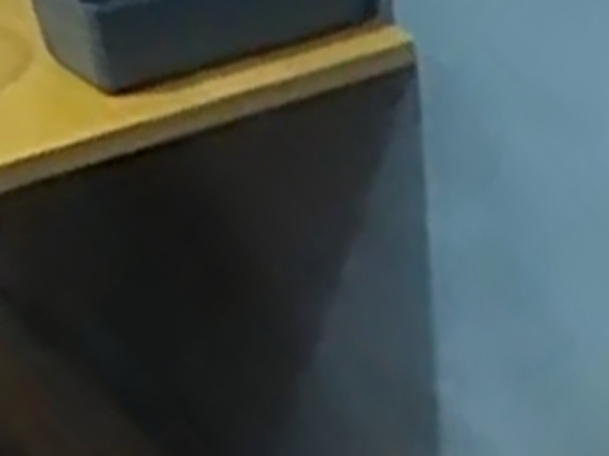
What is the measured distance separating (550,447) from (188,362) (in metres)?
0.794

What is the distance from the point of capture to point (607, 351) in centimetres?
88.8

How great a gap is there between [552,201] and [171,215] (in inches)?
30.79

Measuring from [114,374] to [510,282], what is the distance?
807 millimetres

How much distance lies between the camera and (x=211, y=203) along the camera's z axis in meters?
1.636

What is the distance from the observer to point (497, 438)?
39.17 inches

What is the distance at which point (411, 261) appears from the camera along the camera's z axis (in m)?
1.009

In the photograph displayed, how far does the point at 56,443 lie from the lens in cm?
170.9

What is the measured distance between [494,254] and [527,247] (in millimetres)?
29

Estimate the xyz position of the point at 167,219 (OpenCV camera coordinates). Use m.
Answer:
(-0.134, -0.008, 1.626)

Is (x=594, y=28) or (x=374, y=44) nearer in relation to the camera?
(x=594, y=28)

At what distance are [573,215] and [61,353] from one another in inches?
34.28

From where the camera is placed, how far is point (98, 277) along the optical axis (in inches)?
64.01

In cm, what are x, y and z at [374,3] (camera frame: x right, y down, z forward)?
(3.9, -12.6, 92.9)

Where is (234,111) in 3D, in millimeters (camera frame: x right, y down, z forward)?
(-37, -61, 876)

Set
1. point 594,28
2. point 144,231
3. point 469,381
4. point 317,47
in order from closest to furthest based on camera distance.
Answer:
1. point 594,28
2. point 317,47
3. point 469,381
4. point 144,231

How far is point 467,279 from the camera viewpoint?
0.976 metres

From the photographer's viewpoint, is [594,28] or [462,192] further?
[462,192]

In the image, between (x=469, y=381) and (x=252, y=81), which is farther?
(x=469, y=381)

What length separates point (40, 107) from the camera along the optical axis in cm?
94.4

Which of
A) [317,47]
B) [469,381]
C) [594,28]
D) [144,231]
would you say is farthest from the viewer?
[144,231]

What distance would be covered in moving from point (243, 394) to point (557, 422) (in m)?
0.822

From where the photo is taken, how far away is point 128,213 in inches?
62.89
